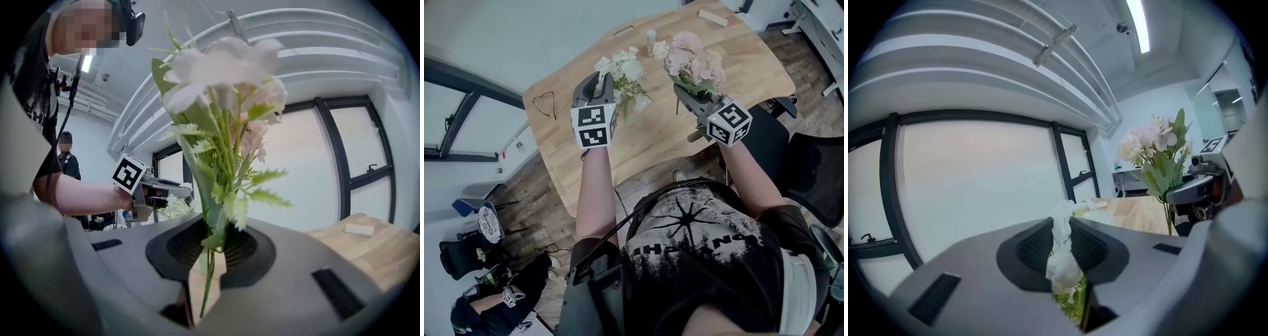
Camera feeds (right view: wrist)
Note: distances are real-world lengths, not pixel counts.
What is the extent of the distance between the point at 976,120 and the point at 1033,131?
0.627 m

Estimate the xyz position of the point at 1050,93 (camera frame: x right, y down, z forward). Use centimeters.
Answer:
(-7.6, -85.4, 98.3)

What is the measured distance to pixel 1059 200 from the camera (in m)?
1.250

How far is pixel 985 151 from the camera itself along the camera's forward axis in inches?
29.22

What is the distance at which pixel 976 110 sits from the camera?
0.659 meters

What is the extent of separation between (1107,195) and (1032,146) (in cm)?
175.0

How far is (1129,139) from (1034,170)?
3.301 ft

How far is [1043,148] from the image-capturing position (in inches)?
48.03

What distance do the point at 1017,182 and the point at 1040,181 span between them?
0.273 meters

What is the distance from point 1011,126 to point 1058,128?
65.1cm

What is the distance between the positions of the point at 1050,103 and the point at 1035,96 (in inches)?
7.03

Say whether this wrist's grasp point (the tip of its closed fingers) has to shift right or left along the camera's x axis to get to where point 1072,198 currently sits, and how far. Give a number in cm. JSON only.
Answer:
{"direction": "right", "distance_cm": 18.5}

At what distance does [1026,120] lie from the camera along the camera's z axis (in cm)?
104.8

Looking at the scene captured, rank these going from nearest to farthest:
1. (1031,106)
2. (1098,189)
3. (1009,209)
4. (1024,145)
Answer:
(1009,209) < (1031,106) < (1024,145) < (1098,189)

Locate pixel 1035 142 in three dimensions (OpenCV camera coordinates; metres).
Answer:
(-0.261, -0.299, 1.156)

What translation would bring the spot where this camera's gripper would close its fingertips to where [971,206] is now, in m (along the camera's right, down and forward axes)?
(-0.667, 0.245, 0.479)

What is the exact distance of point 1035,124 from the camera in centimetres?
116.6

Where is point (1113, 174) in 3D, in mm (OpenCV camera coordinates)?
(1275, 155, 2119)

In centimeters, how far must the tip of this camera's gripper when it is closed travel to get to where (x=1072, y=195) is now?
125.5

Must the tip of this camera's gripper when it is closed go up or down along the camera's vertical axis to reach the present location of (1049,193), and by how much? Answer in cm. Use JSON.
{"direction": "down", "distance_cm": 25.6}

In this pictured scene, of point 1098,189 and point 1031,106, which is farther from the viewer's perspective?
point 1098,189

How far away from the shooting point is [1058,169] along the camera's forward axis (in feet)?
4.416

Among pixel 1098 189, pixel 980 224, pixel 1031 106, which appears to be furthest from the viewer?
pixel 1098 189

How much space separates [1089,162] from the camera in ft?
6.530

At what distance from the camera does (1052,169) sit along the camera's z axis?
4.181ft

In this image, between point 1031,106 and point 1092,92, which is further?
point 1092,92

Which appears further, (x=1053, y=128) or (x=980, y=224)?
(x=1053, y=128)
